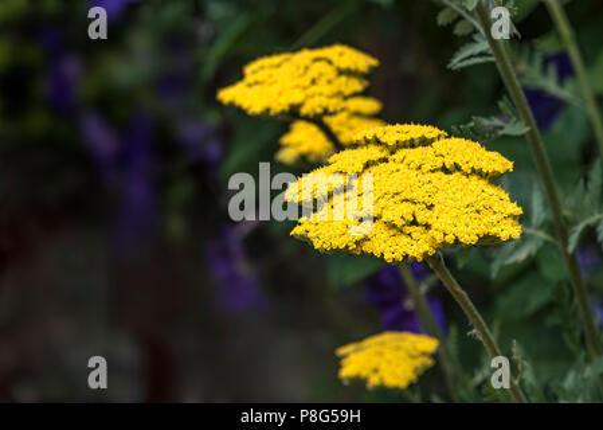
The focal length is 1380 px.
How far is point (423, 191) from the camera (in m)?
0.57
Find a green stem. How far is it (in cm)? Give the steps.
Position in the image: (473, 317)
Edge pixels: (434, 257), (525, 402)
Size in pixels = √((525 − 434)² + (402 − 257)²) = 171 px
True size ≈ 7.5 cm
Distance from the camera = focal length × true size ÷ size in pixels = 1380 × 7.5 ÷ 171 = 60.5 cm
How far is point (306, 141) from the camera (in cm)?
68.9
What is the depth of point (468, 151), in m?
0.59
